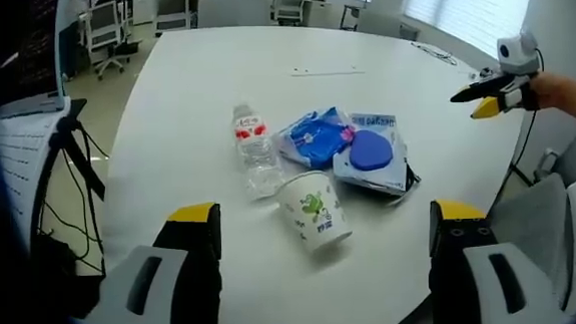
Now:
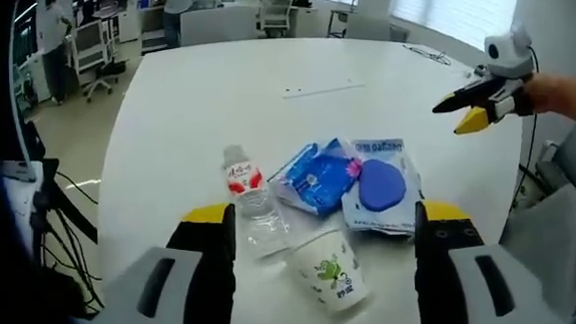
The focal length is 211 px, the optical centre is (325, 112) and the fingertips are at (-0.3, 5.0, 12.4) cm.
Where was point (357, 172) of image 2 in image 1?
[350, 137]
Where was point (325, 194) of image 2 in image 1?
[318, 150]
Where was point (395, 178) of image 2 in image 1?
[384, 147]
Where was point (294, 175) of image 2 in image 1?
[293, 132]
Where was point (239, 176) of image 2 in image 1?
[246, 125]
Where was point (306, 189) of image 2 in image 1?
[303, 145]
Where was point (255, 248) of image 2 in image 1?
[254, 190]
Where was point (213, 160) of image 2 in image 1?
[222, 121]
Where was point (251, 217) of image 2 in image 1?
[253, 162]
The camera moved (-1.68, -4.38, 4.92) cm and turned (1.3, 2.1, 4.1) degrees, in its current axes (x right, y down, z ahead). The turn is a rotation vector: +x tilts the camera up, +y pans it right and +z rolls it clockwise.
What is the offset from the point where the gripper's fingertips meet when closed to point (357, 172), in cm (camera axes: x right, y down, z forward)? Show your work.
Match in image 1: (350, 137)
Lens distortion: small
Without the rotation = (350, 137) rotated by (-1.3, -2.1, -4.1) degrees = (344, 140)
Parallax in y = 140 − 172 = -32 px
Pixels from centre = 140 − 112 = 28 px
Depth = (focal length × move down − pixels from centre × move ahead) / parallax = (211 × (-4.38) − 28 × 4.92) / (-32) = (-924.18 − 137.76) / (-32) = -1061.94 / (-32) = 33.2 cm
Right of the camera ≈ 5.2 cm
Down from the camera ≈ 9.7 cm
Offset = (right, down, depth) − fingertips = (5.2, 9.7, 33.2) − (-0.3, 5.0, 12.4) = (5.5, 4.7, 20.8) cm
Would closing now pinch that exact spot? no
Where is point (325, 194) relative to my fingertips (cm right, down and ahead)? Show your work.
Match in image 1: (318, 150)
Lens distortion: too large to triangulate
Depth ≈ 27.8 cm
Right of the camera ≈ 0.0 cm
Down from the camera ≈ 11.3 cm
Offset = (right, down, depth) − fingertips = (0.0, 11.3, 27.8) − (-0.3, 5.0, 12.4) = (0.3, 6.3, 15.4) cm
Would closing now pinch that exact spot? no
